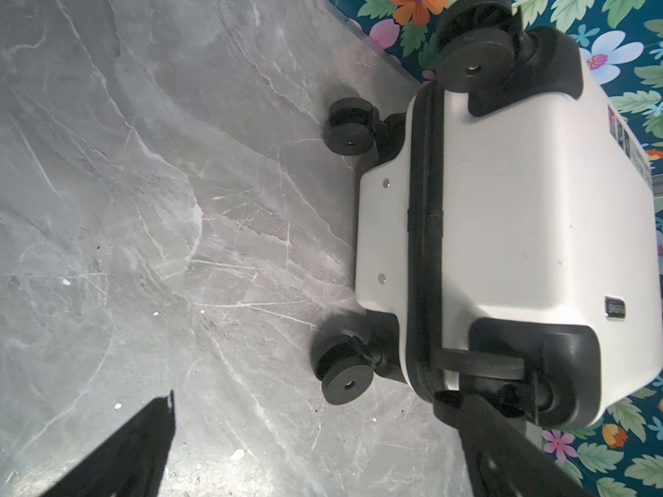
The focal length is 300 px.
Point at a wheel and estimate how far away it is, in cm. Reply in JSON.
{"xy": [478, 57], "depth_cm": 22.9}
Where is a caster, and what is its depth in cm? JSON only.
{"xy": [353, 116], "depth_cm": 36.5}
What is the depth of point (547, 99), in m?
0.21
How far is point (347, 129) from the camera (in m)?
0.36
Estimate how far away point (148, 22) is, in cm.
29.0
